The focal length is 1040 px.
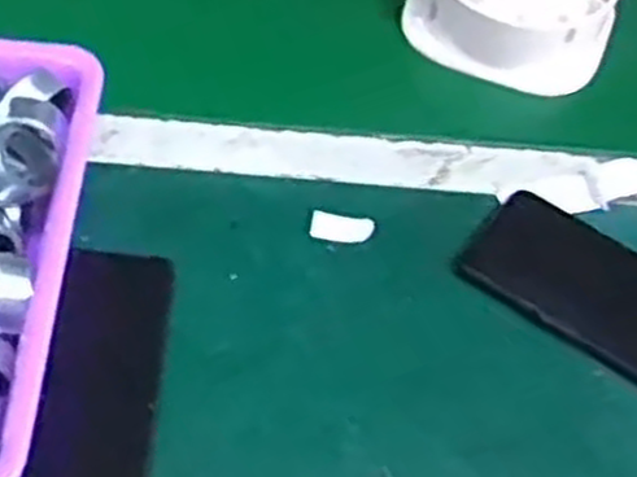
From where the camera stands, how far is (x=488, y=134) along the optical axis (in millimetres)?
1060

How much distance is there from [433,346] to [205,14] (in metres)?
0.623

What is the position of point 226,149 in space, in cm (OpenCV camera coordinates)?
(-5.8, -5.6, 65.2)

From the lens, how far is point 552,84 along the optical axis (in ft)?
2.331

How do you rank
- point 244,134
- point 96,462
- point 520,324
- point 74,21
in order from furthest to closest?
point 74,21 > point 244,134 > point 520,324 > point 96,462

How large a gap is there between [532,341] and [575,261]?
0.062m

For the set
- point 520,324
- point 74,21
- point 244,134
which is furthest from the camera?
point 74,21

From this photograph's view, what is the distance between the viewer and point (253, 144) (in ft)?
2.141

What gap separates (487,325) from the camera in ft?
1.876

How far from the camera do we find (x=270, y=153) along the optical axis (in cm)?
65.2

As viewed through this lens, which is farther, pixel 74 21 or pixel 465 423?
pixel 74 21

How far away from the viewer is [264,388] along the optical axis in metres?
0.540

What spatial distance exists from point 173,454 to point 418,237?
0.195m

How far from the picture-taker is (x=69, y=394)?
517 mm

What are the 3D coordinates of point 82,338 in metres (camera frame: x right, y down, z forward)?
(-0.122, 0.052, 0.530)

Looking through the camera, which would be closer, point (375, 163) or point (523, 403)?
point (523, 403)

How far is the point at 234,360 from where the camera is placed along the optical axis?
54.6 centimetres

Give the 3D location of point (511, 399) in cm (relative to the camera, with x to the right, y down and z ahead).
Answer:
(10.1, 8.4, 54.3)

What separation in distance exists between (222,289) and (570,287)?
7.71 inches

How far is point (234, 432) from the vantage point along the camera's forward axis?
0.525 m

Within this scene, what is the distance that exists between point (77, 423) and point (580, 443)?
0.257 metres

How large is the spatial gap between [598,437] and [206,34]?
0.702 metres

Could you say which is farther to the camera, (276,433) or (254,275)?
(254,275)
